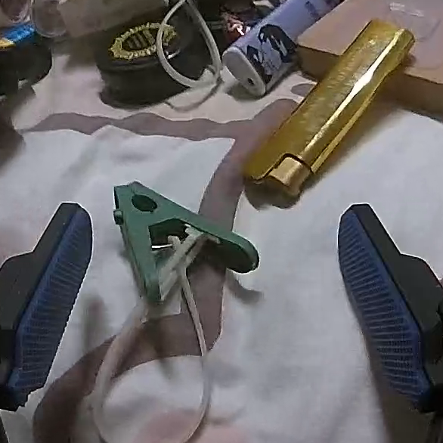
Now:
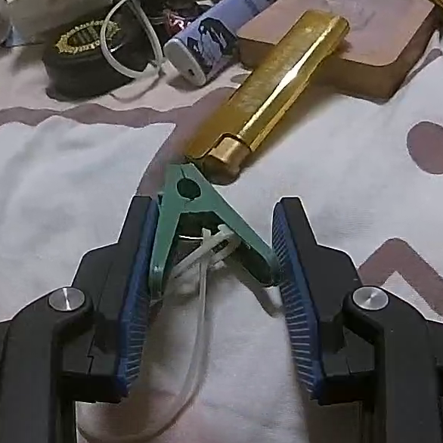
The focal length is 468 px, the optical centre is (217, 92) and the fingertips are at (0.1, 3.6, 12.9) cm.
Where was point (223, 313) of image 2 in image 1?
[278, 342]
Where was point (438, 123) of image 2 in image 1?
out of view
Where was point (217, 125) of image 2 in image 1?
[278, 143]
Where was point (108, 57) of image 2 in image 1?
[165, 64]
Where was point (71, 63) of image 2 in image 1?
[126, 68]
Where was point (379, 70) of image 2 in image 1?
out of view
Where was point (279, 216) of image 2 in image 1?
[351, 225]
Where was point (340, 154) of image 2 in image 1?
[402, 178]
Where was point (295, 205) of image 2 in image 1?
[368, 213]
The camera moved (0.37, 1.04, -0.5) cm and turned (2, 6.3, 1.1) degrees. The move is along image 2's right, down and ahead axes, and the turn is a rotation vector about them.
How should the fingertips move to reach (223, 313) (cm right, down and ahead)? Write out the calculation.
In image 1: (278, 342)
Lens distortion: too large to triangulate
Depth ≈ 10.5 cm
Right of the camera ≈ 0.2 cm
Down from the camera ≈ 5.4 cm
Offset = (right, down, depth) − fingertips = (0.2, 5.4, 10.5) − (0.1, 3.6, 12.9) = (0.1, 1.8, -2.4) cm
Would the fingertips close on that exact spot? maybe
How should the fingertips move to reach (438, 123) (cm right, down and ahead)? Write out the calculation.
In image 1: out of view, so can't triangulate
Depth ≈ 13.8 cm
Right of the camera ≈ 7.1 cm
Down from the camera ≈ 1.0 cm
Offset = (right, down, depth) − fingertips = (7.1, 1.0, 13.8) − (0.1, 3.6, 12.9) = (7.0, -2.6, 0.9) cm
Would the fingertips close on that exact spot? no
